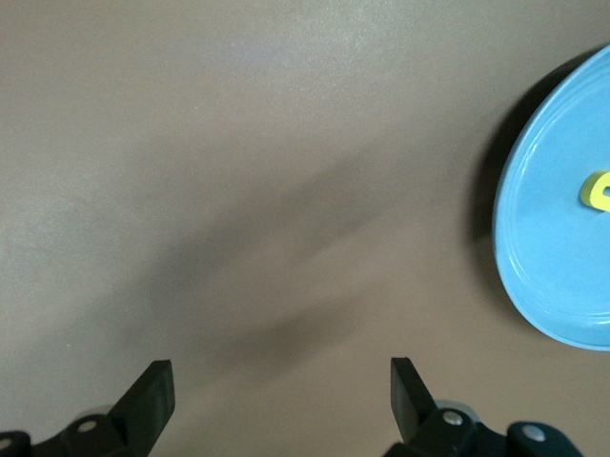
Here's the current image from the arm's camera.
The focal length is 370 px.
From where the picture was taken, the blue plate at pixel (543, 228) is about 0.233 meters away.
Between the spot at pixel (310, 231) and the spot at pixel (271, 14), the greater distance from the camera belongs to the spot at pixel (310, 231).
From the viewpoint of this photo, the spot at pixel (196, 328) is 0.243 meters away.
The photo places the spot at pixel (561, 257) at a depth of 0.239 meters.
From the viewpoint, the spot at pixel (197, 197) is farther than the spot at pixel (469, 428) by approximately 0.117 meters.
The real-world distance between the blue plate at pixel (543, 228) and the spot at pixel (469, 428) is approximately 0.179 meters.
Along the camera's viewing axis, the spot at pixel (91, 203) is 0.213 meters out.
